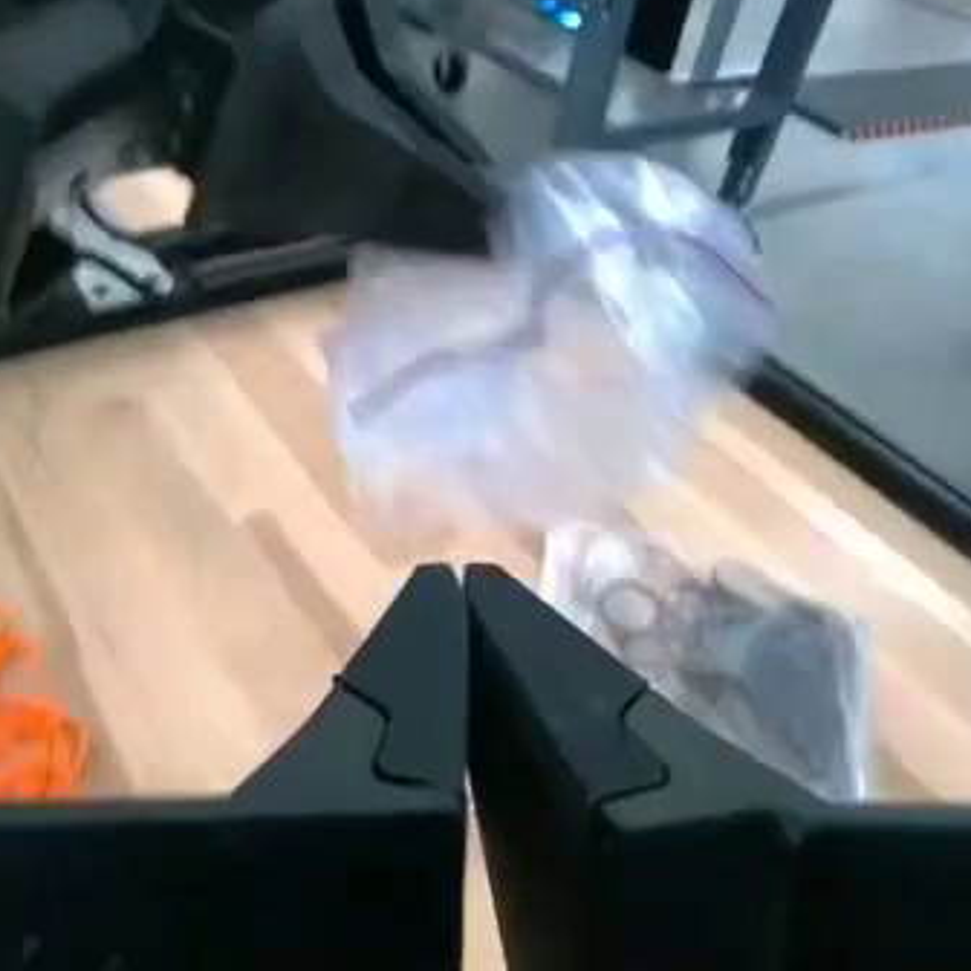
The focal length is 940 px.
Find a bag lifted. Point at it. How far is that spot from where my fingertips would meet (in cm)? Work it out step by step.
Where the fingertips would meet: pixel (480, 603), depth ≈ 10.9 cm
Bag lifted: pixel (553, 339), depth ≈ 20.1 cm
Forward = object depth - fingertip depth = 20.1 - 10.9 = 9.2 cm
Right of the fingertips ≈ 2.5 cm
Down from the fingertips ≈ -4.1 cm
Straight-line distance = sqrt(forward^2 + right^2 + down^2) = sqrt(9.2^2 + 2.5^2 + (-4.1)^2) = 10.4 cm
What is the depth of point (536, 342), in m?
0.203
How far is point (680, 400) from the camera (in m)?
0.195
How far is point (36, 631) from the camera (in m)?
0.374
